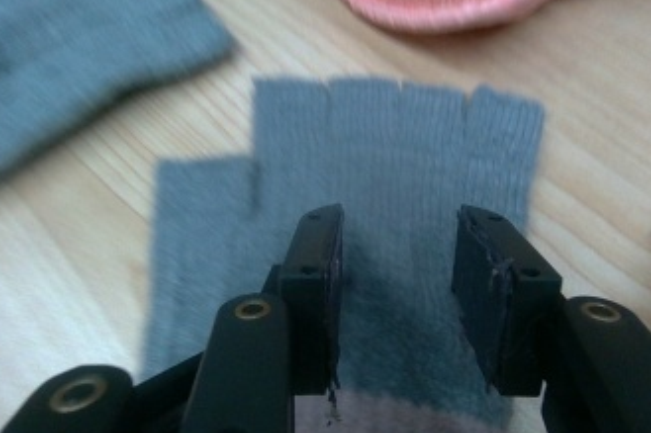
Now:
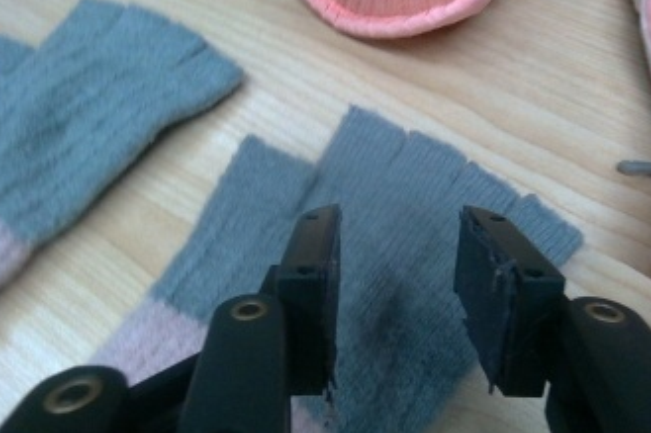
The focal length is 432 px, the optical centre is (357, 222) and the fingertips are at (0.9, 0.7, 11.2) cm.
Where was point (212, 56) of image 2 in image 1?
[202, 17]
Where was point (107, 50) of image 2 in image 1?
out of view
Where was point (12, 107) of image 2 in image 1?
out of view
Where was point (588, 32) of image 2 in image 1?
[649, 66]
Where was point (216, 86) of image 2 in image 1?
[198, 51]
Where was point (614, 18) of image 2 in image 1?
out of view
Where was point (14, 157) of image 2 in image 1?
out of view
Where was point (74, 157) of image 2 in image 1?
[12, 104]
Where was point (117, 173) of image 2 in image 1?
[56, 132]
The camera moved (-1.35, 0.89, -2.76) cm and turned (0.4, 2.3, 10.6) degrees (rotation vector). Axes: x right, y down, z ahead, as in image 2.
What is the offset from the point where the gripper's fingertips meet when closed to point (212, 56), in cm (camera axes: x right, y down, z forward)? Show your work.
Same point in image 1: (202, 17)
Lens distortion: small
Corrected for the turn = (202, 17) rotated by (-0.4, -2.3, -10.6) degrees = (147, 51)
Shift in x = 147 - 212 = -65 px
Pixels from centre = 147 - 357 = -210 px
Depth = (focal length * move right - pixels from centre * move ahead) / shift = (432 * (-1.35) - (-210) * (-2.76)) / (-65) = (-583.2 - 579.6) / (-65) = -1162.8 / (-65) = 17.9 cm
Right of the camera = (x - centre x) * depth / focal length = (212 - 357) * 17.9 / 432 = -6.0 cm
Down from the camera = (y - centre y) * depth / focal length = (56 - 222) * 17.9 / 432 = -6.9 cm
From the fingertips = (right, down, depth) - fingertips = (-6.0, -6.9, 17.9) - (0.9, 0.7, 11.2) = (-6.9, -7.6, 6.7) cm
Between the fingers? no
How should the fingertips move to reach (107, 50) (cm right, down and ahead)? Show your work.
Same point in image 1: out of view, so can't triangulate
Depth by eye ~ 18.0 cm
Right of the camera ~ -10.5 cm
Down from the camera ~ -7.3 cm
From the fingertips = (right, down, depth) - fingertips = (-10.5, -7.3, 18.0) - (0.9, 0.7, 11.2) = (-11.4, -8.0, 6.8) cm
Between the fingers? no
